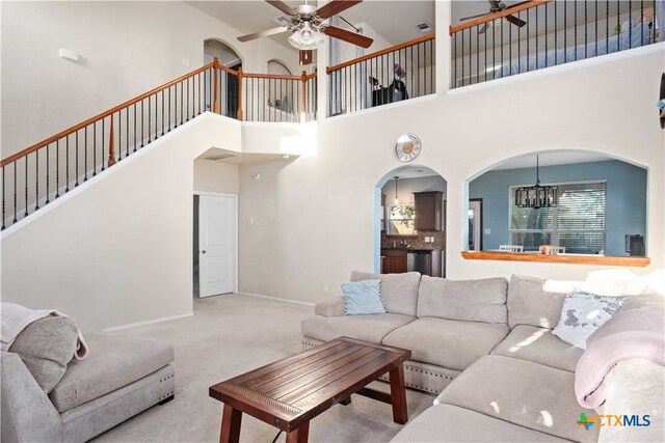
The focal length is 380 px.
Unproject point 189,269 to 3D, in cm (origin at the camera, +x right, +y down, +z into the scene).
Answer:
(-214, 72, 575)

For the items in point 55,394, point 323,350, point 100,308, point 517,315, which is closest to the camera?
point 55,394

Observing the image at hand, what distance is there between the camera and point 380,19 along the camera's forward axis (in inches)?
291

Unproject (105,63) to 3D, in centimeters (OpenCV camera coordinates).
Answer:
(-370, -257, 625)

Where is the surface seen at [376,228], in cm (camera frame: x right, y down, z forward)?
(67, 11, 578)

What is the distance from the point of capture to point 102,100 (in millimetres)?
6242

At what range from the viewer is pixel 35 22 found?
5449 mm

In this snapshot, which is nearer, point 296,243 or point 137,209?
point 137,209

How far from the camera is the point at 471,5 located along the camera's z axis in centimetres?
687

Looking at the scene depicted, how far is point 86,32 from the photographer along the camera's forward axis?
601cm

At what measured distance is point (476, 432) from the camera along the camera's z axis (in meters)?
1.63

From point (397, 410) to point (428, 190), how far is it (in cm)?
776

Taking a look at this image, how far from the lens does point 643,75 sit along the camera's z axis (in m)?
3.93

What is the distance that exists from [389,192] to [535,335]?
777 cm

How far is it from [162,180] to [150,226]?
26.6 inches

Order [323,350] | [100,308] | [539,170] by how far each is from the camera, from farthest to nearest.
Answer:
1. [539,170]
2. [100,308]
3. [323,350]

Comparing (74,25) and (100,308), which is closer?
(100,308)

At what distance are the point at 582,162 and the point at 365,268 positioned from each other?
5586 millimetres

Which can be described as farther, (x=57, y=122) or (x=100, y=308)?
(x=57, y=122)

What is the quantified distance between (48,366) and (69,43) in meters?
5.63

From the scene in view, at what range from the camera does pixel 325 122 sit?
21.1ft

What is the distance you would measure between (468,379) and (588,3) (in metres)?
7.34

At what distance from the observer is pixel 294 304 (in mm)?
6613
